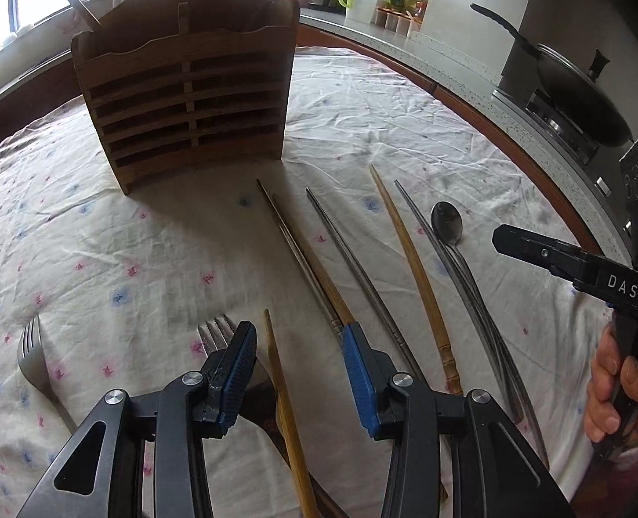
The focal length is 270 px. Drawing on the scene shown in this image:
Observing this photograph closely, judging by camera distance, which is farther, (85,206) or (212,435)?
(85,206)

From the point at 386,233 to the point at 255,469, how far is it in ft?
0.57

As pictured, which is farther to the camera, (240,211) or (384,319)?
(240,211)

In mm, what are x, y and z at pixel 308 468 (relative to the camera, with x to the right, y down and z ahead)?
(-3, 103, 104)

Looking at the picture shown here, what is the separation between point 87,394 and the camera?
94 mm

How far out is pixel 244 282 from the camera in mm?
154

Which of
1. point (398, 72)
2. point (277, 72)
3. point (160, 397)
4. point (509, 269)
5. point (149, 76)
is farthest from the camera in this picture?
point (398, 72)

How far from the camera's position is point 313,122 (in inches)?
10.59

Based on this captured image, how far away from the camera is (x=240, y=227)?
0.17m

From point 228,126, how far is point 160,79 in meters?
0.07

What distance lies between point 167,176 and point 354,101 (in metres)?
0.26

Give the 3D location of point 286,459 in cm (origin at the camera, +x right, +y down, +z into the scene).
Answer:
(-1.4, 9.8, 10.5)

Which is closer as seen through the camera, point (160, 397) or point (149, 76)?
point (160, 397)

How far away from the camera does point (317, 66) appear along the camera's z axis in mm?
399

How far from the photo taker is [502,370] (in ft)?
0.49

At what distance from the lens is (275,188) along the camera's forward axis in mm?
200

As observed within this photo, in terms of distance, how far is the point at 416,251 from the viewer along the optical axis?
191 millimetres

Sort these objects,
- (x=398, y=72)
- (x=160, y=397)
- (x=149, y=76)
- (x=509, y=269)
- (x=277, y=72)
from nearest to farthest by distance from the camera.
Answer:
(x=160, y=397), (x=149, y=76), (x=277, y=72), (x=509, y=269), (x=398, y=72)

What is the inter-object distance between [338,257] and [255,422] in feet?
0.36

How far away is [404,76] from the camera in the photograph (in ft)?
1.47

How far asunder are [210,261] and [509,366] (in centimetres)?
22.2

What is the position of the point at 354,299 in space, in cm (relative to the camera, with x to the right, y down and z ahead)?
(2.1, 2.4, 16.1)

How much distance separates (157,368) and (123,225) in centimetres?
10.8
